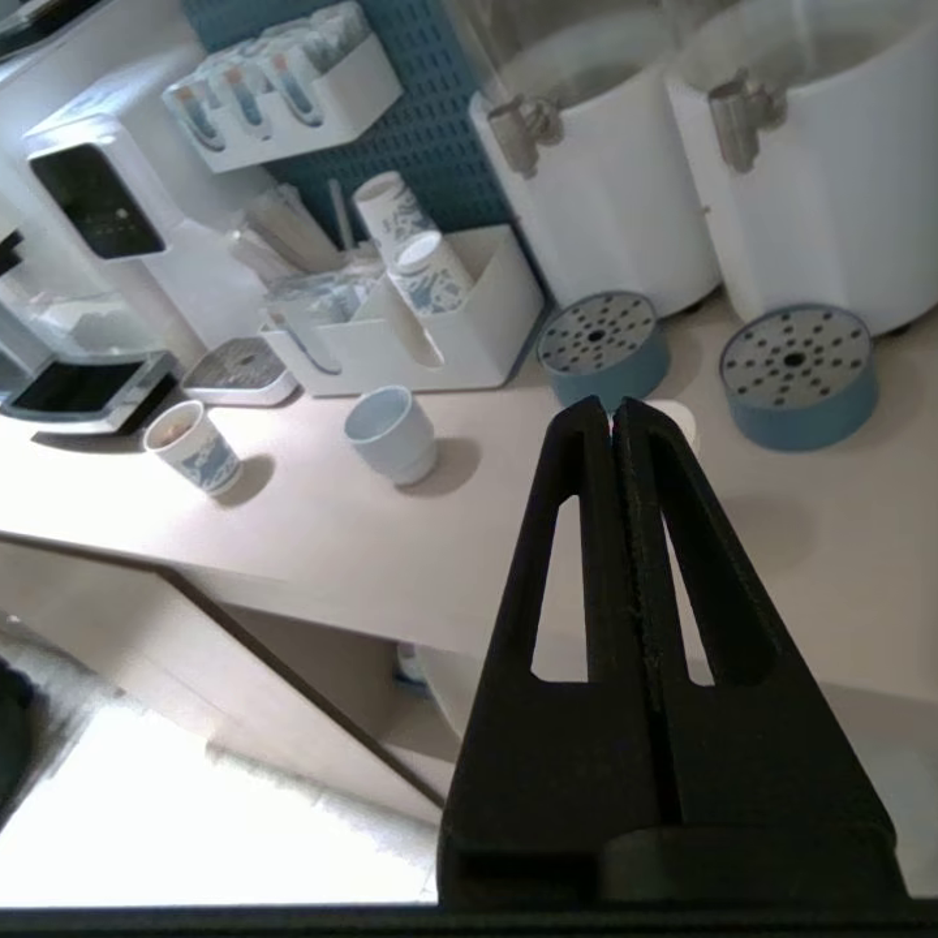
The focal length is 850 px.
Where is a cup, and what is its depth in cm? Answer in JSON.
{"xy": [384, 427], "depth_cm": 83.8}
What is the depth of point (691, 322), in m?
0.833
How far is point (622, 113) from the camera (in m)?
0.711
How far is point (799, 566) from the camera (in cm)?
60.5
